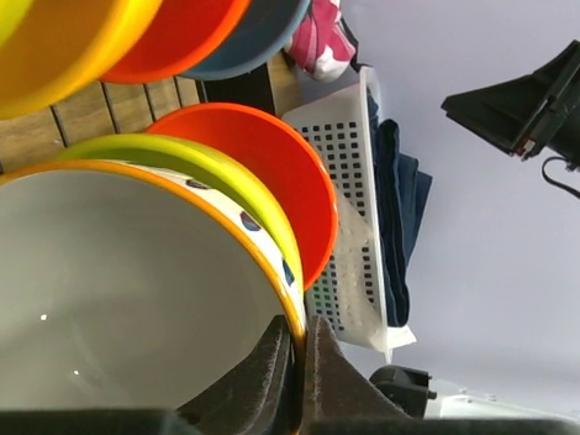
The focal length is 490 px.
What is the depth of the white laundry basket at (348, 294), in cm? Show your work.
Physical span ≈ 29.2 cm
Edges: (330, 95), (364, 346)
Span in pixels = sqrt((364 - 330)^2 + (346 - 95)^2) = 253 px
Distance = focal length * physical span / span in pixels = 490 * 29.2 / 253 = 56.6 cm
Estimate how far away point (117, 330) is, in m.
0.16
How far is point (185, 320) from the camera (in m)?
0.16
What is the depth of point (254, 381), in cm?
9.4
